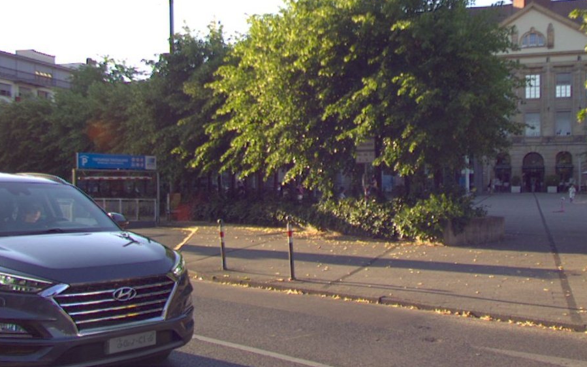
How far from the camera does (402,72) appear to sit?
1664 cm

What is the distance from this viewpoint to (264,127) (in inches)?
840

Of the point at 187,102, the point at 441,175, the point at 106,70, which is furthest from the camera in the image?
the point at 106,70

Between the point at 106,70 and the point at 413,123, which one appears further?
the point at 106,70

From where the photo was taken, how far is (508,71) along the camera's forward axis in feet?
56.4

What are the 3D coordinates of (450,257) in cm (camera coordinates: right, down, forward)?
(330, 150, 1342)

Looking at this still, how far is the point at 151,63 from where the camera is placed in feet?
95.9

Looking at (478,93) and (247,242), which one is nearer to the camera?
(478,93)

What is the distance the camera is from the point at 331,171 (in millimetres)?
19382

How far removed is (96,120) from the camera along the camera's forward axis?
3819cm

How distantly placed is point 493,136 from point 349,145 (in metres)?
4.26

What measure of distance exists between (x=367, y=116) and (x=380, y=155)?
9.52 ft

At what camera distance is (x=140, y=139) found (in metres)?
33.7

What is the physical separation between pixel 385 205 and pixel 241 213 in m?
7.54

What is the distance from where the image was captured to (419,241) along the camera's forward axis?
1642 cm

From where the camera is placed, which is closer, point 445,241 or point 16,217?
point 16,217

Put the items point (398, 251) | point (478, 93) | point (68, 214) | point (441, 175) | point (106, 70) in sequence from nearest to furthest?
point (68, 214) → point (398, 251) → point (478, 93) → point (441, 175) → point (106, 70)

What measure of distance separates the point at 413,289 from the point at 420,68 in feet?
25.3

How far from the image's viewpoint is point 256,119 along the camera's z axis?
21.3m

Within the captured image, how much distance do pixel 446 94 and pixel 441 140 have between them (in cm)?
126

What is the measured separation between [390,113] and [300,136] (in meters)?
4.62

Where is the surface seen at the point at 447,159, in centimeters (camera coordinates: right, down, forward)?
(396, -60, 1644)

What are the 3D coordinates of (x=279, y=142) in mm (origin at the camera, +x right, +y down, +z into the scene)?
(-421, -1277, 21205)
